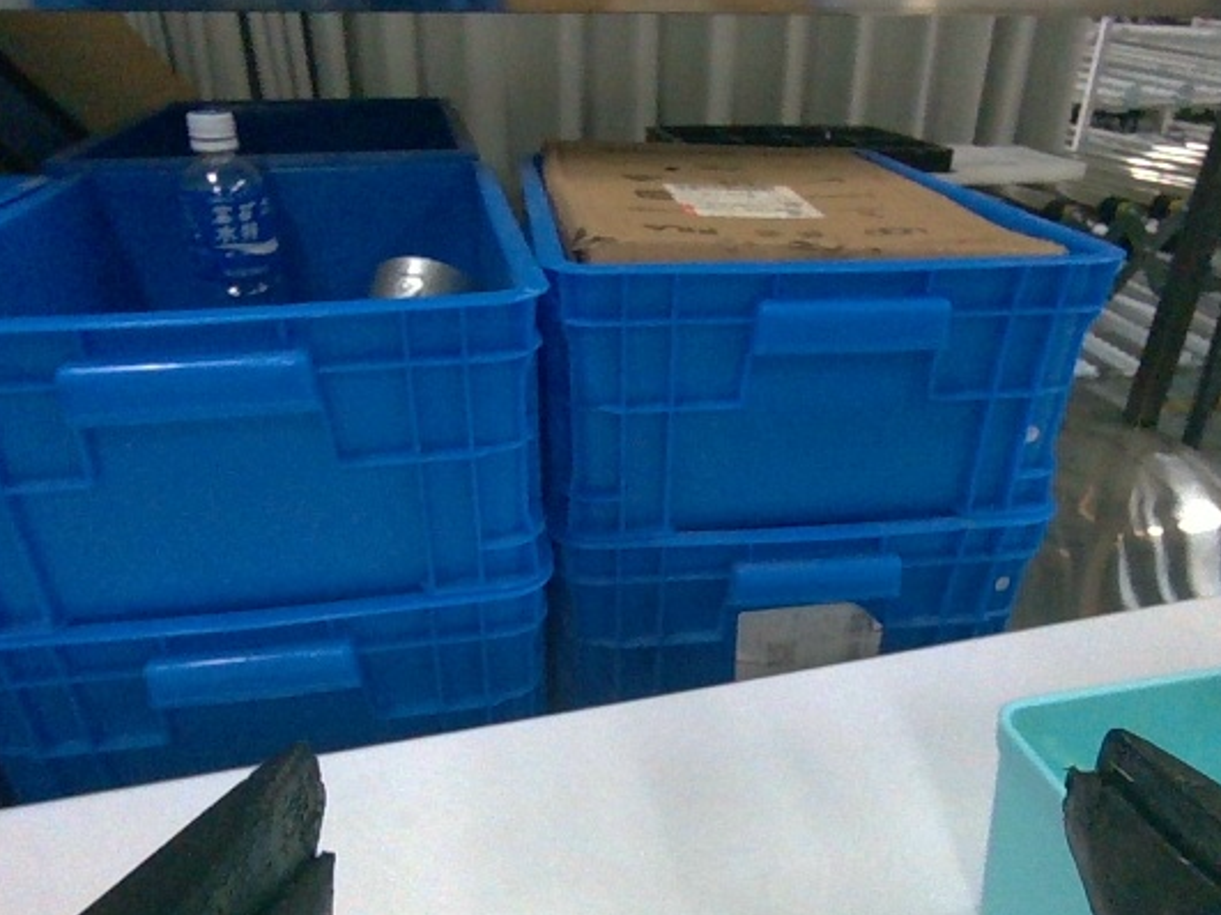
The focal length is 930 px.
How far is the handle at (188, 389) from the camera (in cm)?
37.5
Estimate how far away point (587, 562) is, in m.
0.540
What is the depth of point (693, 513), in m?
0.539
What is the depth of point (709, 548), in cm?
54.5
